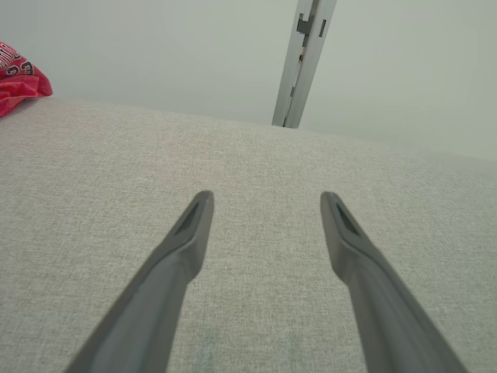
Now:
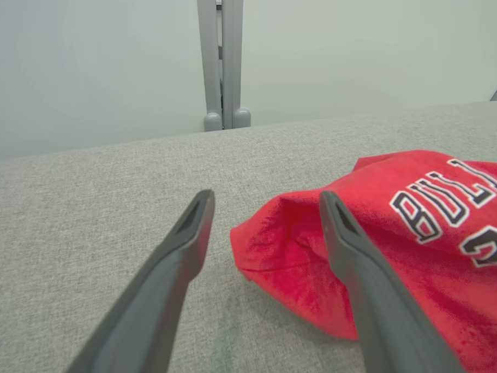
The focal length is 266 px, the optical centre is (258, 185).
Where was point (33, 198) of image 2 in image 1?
[170, 125]
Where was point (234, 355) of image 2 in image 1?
[286, 218]
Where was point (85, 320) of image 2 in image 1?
[204, 182]
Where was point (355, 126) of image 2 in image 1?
[390, 145]
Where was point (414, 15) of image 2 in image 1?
[463, 85]
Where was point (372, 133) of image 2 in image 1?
[402, 152]
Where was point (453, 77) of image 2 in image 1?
[494, 147]
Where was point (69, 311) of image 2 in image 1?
[195, 176]
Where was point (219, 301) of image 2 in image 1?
[280, 195]
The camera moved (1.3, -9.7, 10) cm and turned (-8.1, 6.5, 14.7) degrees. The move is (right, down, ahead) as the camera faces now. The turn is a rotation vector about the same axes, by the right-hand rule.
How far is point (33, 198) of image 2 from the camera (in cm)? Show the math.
In image 1: (170, 125)
Lens distortion: too large to triangulate
Depth by eye ~ 20.9 cm
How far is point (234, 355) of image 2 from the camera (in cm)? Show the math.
In image 1: (286, 218)
Lens distortion: small
Corrected for the turn = (286, 218) rotated by (8.1, -6.5, -14.7) degrees = (258, 176)
Parallax in y = 176 - 355 = -179 px
Pixels from centre = 176 - 185 = -9 px
Depth = (focal length * move down - pixels from centre * move ahead) / parallax = (266 * (-9.7) - (-9) * 10) / (-179) = (-2580.2 - (-90)) / (-179) = -2490.2 / (-179) = 13.9 cm
